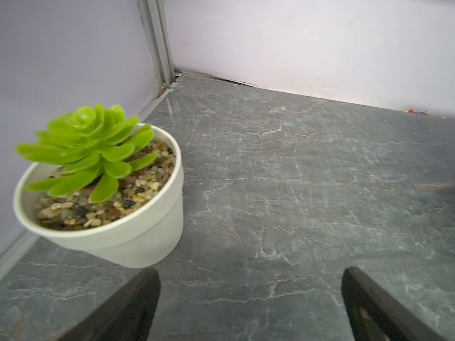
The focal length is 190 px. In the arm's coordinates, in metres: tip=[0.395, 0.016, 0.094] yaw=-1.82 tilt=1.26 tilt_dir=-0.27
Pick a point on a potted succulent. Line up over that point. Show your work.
Potted succulent: pixel (99, 190)
Going straight down, the gripper lands at: (238, 313)
Gap right in the picture ≈ -0.086 m
Gap up in the picture ≈ 0.039 m
Picture right, in the arm's axes = (cos(yaw), sin(yaw)) = (cos(-1.82), sin(-1.82)) = (-0.247, -0.969)
Picture up, in the arm's axes = (-sin(yaw), cos(yaw)) = (0.969, -0.247)
Move = gap right × picture right + gap up × picture up = -0.086 × (-0.247, -0.969) + 0.039 × (0.969, -0.247) = (0.059, 0.074) m
Target = tip + move = (0.395, 0.016) + (0.059, 0.074) = (0.454, 0.090) m
Distance to move = √(0.059² + 0.074²) = 0.095 m
Lined up before the move (within 0.02 m)? 0.095 ≥ 0.02, so no
